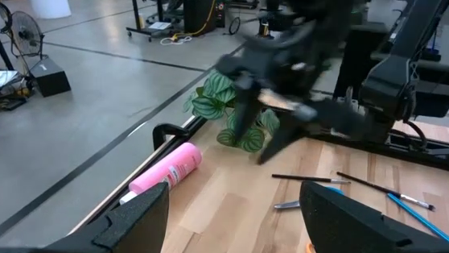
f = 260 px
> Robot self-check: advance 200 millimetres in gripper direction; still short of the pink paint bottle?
yes
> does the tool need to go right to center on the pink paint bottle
no
